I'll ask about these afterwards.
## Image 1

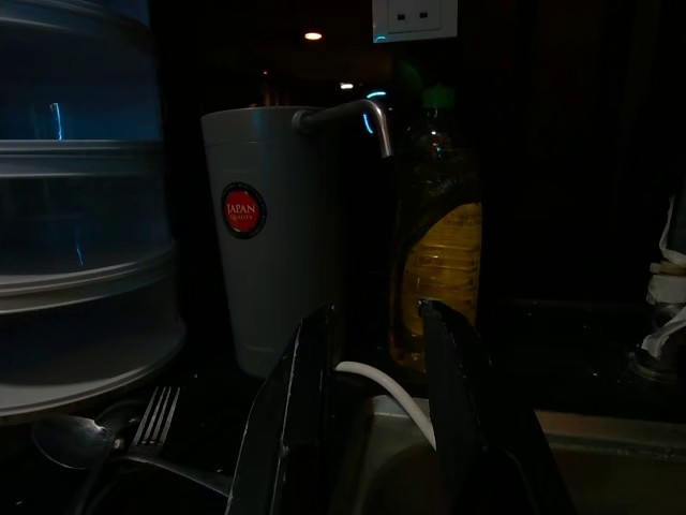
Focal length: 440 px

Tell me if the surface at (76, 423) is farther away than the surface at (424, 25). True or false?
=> False.
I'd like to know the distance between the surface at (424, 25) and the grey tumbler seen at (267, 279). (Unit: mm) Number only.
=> 292
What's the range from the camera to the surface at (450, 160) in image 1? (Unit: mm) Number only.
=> 388
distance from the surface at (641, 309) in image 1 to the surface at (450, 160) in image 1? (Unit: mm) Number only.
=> 253
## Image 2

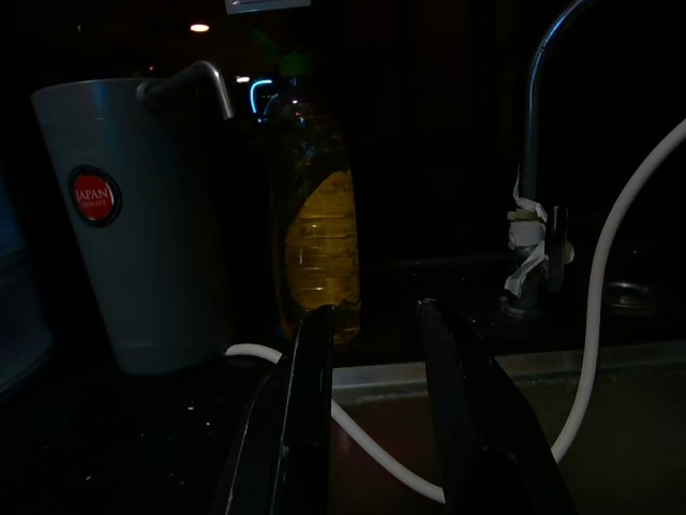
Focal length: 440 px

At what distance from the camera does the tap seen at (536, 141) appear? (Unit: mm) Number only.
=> 395
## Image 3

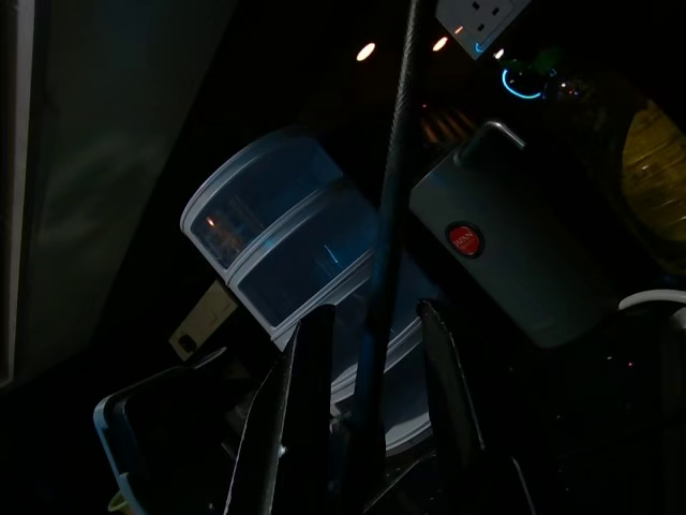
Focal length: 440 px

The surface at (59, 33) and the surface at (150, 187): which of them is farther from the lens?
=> surface at (150, 187)
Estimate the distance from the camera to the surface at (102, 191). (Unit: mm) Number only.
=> 787
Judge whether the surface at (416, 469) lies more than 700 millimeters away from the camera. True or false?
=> False.
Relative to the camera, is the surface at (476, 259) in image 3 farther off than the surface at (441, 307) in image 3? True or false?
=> True.
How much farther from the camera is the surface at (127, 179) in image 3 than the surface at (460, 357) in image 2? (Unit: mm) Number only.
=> 734
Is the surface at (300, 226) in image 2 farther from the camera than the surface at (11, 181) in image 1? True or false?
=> True.
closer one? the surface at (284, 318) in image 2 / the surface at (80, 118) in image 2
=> surface at (80, 118) in image 2
